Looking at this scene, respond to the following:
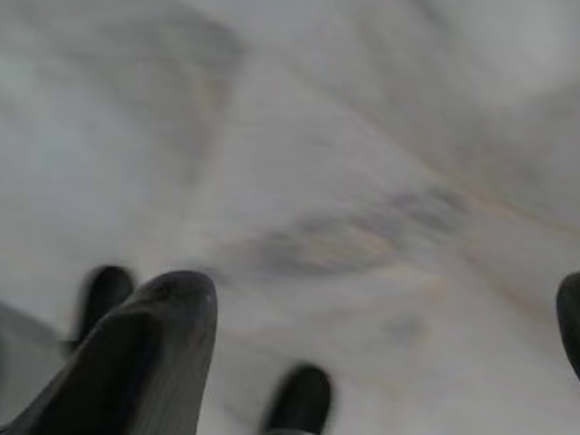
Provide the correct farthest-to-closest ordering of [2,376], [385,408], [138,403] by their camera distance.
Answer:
[385,408]
[2,376]
[138,403]

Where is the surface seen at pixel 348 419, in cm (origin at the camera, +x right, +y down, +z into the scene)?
(6.7, 23.1, 60.3)

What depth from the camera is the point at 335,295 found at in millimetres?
617

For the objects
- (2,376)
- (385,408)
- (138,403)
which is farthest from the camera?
(385,408)

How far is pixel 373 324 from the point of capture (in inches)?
24.04

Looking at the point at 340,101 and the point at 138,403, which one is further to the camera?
the point at 340,101

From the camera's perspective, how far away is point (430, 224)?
614mm

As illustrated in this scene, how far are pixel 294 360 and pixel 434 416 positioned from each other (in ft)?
0.563

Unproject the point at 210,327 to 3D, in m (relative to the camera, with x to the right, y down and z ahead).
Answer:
(-0.014, 0.020, 0.099)

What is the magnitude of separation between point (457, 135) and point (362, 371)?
291mm

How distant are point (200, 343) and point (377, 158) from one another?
554 mm

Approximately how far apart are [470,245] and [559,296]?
0.535 meters

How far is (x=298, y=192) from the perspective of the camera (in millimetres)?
629

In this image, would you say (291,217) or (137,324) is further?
(291,217)

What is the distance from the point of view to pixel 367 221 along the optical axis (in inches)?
24.40

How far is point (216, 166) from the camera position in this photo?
2.122 ft

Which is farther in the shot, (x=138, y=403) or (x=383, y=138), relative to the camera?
(x=383, y=138)

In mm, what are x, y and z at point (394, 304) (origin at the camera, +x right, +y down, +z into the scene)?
(119, 100, 611)

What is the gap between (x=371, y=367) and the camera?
60.7 centimetres

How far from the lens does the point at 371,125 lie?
0.627 m

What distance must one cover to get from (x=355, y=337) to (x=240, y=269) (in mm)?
154

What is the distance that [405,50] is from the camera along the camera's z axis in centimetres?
63.6

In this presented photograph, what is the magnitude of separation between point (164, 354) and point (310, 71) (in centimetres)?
60.4
